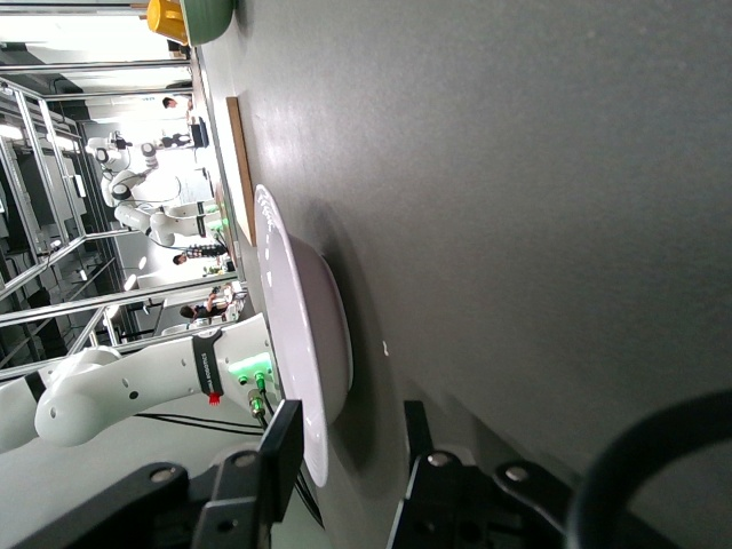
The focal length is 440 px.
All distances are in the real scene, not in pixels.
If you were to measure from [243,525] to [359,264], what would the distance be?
0.17 metres

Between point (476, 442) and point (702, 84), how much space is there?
0.12 meters

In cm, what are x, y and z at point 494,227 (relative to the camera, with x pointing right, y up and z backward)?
(3.4, 1.3, -12.1)

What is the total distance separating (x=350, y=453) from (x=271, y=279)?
0.16m

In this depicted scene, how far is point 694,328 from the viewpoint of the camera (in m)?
0.07

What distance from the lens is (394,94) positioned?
6.45 inches

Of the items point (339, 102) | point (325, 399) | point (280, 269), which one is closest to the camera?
point (339, 102)

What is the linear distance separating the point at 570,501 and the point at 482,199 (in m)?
0.08

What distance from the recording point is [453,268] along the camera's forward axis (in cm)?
14.6

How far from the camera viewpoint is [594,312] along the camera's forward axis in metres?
0.09

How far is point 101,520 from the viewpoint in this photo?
0.09 metres

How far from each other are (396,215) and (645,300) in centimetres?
11.2

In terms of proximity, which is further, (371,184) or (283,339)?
(283,339)

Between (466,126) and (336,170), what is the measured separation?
132 millimetres

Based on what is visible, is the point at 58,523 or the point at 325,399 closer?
the point at 58,523

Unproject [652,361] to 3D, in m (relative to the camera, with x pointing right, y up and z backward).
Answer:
(0.053, -0.016, -0.083)

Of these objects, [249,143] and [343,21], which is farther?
[249,143]

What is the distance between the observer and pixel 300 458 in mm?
160

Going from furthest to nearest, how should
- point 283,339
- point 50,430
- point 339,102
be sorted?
1. point 50,430
2. point 283,339
3. point 339,102

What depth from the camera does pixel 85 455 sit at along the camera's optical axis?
894mm

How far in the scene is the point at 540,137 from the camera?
3.91 inches

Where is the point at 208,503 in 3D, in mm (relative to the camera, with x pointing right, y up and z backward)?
(-35, -50, -96)

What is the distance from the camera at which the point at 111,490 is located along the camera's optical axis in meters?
0.11
